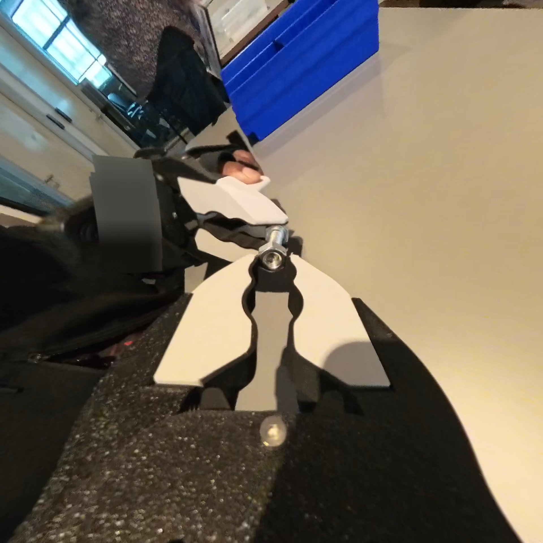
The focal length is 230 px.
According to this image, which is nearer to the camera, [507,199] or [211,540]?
[211,540]

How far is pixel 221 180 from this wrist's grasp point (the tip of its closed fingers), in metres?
0.065

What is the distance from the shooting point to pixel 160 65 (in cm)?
89.1

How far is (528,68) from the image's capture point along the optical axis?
0.793 feet

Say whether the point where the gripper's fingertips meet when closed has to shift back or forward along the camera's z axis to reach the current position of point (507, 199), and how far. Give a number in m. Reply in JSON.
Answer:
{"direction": "forward", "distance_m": 0.050}

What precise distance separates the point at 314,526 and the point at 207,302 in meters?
0.067

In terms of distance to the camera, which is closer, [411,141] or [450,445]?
[450,445]

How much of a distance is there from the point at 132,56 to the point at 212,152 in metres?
1.074

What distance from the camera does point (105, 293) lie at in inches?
13.46

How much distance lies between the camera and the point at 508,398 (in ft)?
0.463

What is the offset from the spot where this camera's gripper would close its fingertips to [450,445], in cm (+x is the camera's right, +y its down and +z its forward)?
(4.0, 4.9, -9.3)

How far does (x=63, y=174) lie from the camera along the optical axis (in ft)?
7.327

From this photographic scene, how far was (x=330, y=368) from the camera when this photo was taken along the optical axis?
65 mm

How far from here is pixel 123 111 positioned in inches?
156.61

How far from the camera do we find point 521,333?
0.152 m

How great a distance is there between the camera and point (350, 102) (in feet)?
1.253

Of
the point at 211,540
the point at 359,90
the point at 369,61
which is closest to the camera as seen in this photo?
the point at 211,540

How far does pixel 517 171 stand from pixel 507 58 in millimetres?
178

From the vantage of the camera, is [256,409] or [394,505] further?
[256,409]

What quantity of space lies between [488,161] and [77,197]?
2986mm

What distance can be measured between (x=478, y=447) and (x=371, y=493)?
0.160m

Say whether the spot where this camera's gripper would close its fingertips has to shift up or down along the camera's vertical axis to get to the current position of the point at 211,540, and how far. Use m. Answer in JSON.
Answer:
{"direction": "down", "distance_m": 0.053}

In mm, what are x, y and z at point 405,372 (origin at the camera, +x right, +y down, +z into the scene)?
(38, 29, 65)

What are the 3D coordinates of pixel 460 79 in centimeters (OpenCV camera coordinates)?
(23.4, -23.8, 28.3)

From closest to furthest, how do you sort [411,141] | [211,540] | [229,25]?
1. [211,540]
2. [411,141]
3. [229,25]

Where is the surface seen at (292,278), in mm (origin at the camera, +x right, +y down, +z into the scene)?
(10, 3, 106)

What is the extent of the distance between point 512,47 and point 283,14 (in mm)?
445
